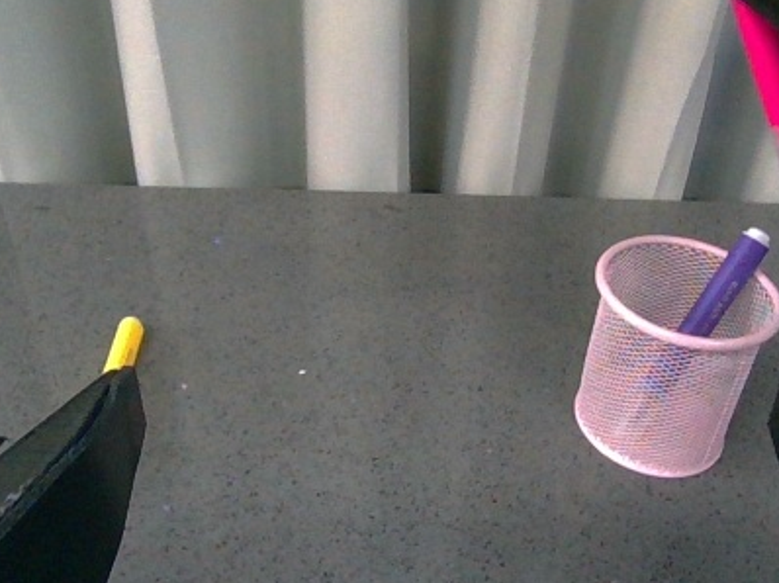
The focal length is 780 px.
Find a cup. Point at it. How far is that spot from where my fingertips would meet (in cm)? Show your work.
Where the fingertips would meet: at (443, 395), depth ≈ 10.2 cm
Cup: at (660, 390), depth ≈ 37.5 cm
Ahead = object depth − fingertip depth = 37.5 − 10.2 = 27.3 cm
Right of the fingertips ≈ 12.8 cm
Down from the fingertips ≈ 5.5 cm
Distance = √(ahead² + right² + down²) = √(27.3² + 12.8² + 5.5²) = 30.6 cm
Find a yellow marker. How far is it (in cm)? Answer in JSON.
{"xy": [126, 345], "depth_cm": 46.8}
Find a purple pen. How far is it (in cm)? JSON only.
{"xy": [742, 259], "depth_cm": 38.4}
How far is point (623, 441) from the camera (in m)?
0.41
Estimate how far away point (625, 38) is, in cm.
62.3
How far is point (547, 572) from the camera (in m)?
0.35
